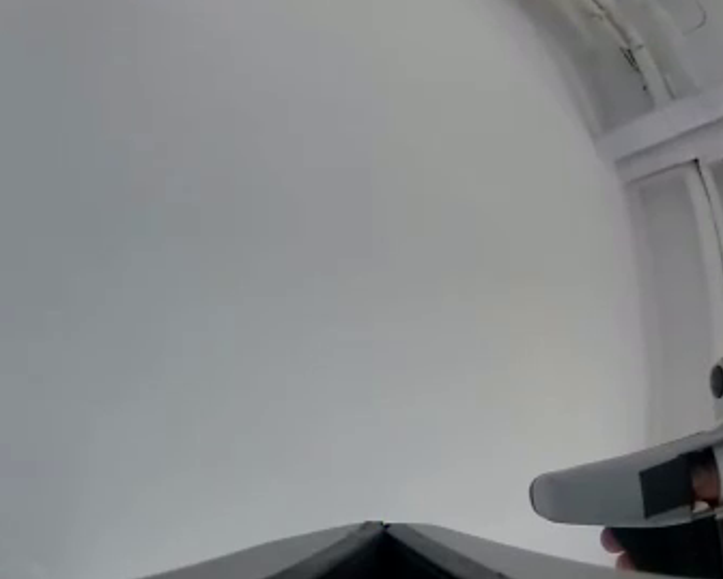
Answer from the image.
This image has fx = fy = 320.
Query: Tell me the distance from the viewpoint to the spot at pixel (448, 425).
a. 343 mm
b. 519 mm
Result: b. 519 mm
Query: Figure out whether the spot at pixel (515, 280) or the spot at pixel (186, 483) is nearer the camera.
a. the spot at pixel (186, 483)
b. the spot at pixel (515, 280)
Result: a. the spot at pixel (186, 483)
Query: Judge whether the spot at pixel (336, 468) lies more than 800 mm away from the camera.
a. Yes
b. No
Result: b. No
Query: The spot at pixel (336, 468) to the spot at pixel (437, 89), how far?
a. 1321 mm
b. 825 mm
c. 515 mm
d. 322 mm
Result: b. 825 mm
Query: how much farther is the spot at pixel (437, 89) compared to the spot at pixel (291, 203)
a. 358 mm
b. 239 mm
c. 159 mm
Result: b. 239 mm
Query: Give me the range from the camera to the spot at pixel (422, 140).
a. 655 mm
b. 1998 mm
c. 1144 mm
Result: a. 655 mm
